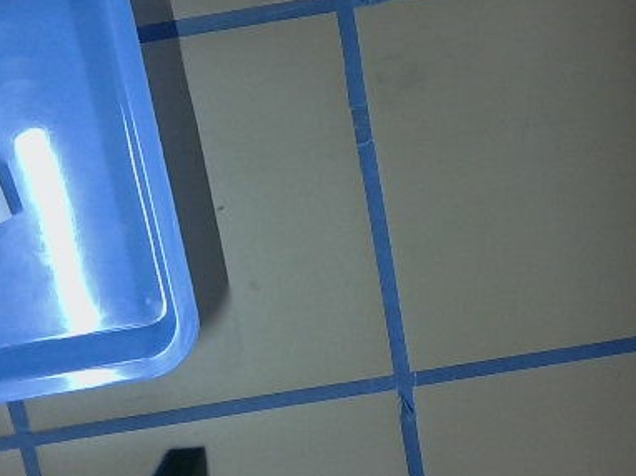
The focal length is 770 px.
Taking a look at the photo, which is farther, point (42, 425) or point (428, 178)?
point (42, 425)

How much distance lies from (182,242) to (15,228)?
0.368 ft

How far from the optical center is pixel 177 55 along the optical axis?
45.6cm

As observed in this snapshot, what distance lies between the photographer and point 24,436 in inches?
20.75

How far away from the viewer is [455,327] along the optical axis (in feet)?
1.610

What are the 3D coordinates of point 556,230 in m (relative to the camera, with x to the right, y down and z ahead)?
(0.148, -0.004, 0.471)

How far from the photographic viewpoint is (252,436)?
0.518 meters

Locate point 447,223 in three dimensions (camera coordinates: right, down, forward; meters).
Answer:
(0.079, -0.009, 0.474)

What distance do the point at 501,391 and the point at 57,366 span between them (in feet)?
0.906

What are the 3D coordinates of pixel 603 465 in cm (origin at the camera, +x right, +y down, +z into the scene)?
(18.9, 15.1, 51.1)

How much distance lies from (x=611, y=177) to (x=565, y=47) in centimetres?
8.5

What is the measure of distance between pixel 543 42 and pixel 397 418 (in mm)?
255

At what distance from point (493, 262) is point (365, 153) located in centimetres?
10.5

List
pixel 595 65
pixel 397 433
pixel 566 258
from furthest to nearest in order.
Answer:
1. pixel 397 433
2. pixel 566 258
3. pixel 595 65

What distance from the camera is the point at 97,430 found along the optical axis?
523 millimetres

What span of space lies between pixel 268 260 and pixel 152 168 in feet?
0.303

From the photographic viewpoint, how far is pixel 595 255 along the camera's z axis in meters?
0.474

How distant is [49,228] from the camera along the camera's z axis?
0.488 meters

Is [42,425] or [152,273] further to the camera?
[42,425]

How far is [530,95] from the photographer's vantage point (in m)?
0.450

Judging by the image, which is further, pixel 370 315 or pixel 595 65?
pixel 370 315

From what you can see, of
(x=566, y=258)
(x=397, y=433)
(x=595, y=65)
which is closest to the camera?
(x=595, y=65)

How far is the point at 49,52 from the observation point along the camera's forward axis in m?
0.459
